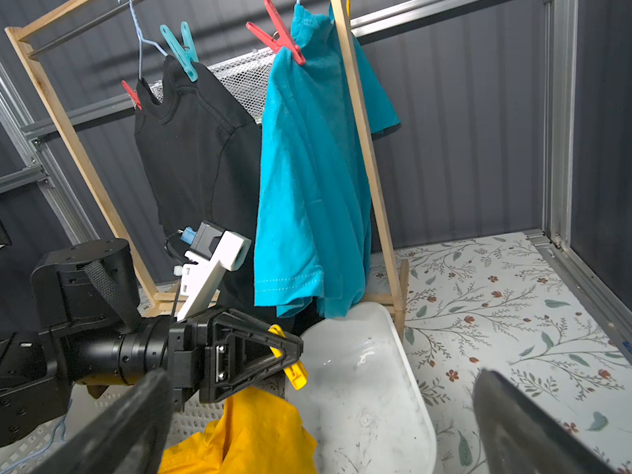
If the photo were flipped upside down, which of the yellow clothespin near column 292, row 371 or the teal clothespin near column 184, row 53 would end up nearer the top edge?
The yellow clothespin.
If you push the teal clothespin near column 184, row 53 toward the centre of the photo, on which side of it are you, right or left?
Left.
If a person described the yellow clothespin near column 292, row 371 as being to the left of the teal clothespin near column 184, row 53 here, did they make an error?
Yes.
